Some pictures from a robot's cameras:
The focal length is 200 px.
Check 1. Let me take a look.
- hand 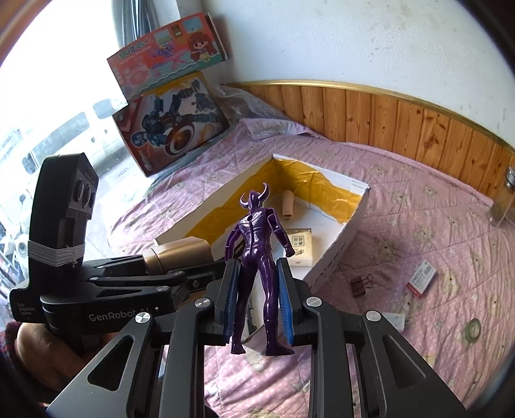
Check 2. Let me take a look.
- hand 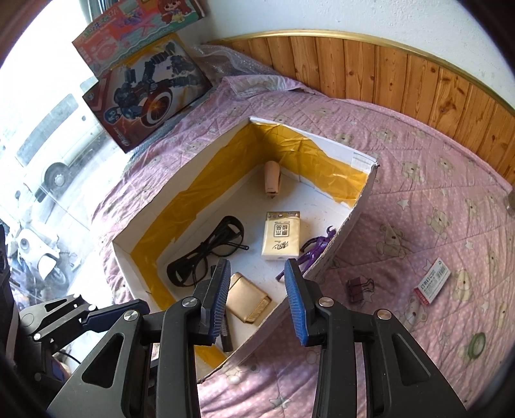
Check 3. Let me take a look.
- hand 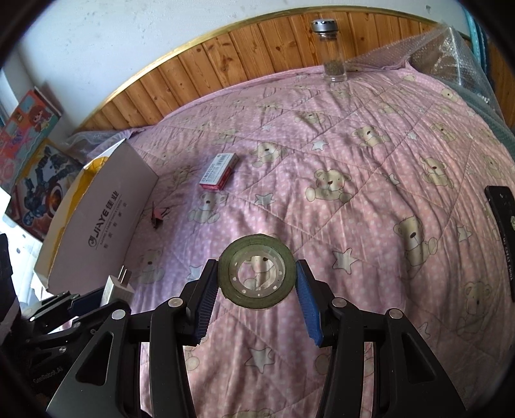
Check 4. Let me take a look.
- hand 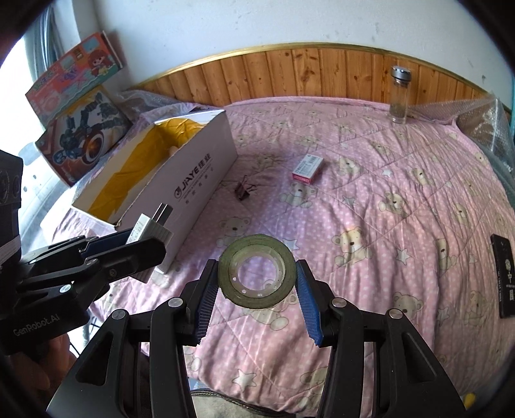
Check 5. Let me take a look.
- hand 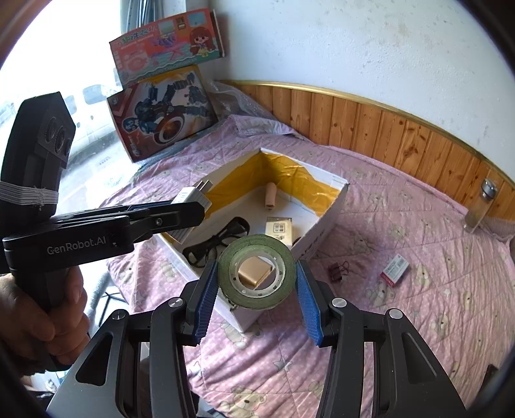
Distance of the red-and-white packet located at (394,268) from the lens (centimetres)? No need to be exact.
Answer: 31 centimeters.
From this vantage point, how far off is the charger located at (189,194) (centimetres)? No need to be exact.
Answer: 15 centimeters.
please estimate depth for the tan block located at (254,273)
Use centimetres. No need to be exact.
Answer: 30 centimeters.
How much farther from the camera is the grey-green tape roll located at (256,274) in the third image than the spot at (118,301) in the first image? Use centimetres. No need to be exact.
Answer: 13 centimeters.
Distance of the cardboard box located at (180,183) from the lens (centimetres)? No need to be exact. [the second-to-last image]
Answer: 28 centimeters.
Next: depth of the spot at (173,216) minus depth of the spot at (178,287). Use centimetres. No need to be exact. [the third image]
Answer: 8 centimeters.
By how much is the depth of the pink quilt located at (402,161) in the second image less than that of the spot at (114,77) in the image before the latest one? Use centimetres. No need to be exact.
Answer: 33 centimeters.
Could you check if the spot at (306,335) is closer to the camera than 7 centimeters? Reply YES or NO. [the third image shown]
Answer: NO.
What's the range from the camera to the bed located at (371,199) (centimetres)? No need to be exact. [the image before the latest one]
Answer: 30 centimeters.
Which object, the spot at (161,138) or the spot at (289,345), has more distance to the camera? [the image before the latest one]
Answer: The spot at (161,138).
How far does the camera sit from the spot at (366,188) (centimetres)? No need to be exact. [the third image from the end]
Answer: 21 centimeters.
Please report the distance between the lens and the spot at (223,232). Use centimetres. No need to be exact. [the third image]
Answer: 25 centimeters.
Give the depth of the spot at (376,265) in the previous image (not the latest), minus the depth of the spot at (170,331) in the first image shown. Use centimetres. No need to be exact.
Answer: 16 centimeters.
